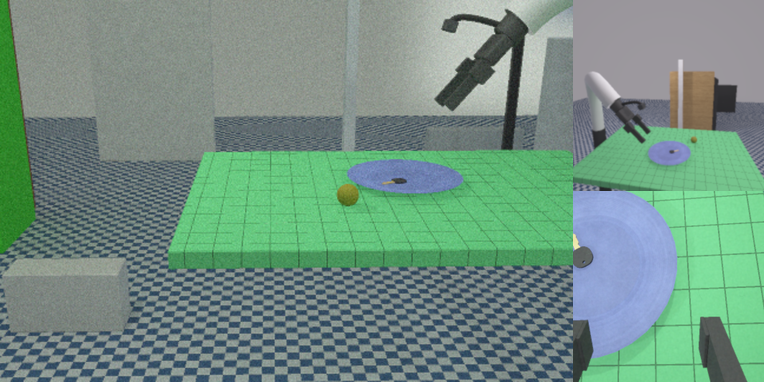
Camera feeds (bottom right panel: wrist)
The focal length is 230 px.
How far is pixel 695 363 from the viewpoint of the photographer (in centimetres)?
26.5

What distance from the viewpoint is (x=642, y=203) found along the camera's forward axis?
0.978 ft

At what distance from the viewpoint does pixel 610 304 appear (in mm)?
281

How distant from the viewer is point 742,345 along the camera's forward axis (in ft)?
0.876

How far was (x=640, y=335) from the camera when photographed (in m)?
0.261
